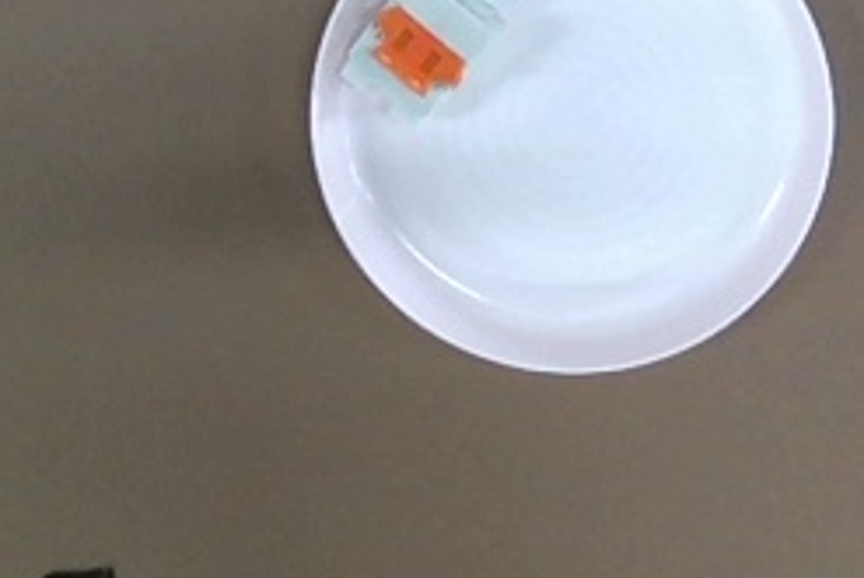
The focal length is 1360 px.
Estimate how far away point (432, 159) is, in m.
0.496
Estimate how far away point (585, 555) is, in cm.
52.8
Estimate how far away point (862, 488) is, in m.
0.521
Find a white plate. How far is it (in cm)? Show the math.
Pixel: (606, 197)
Opposite edges: (313, 117), (830, 117)
Apparent size = 830 − 313 = 517 px
True size ≈ 18.3 cm
Depth = focal length × true size / apparent size = 1360 × 18.3 / 517 = 48.1 cm
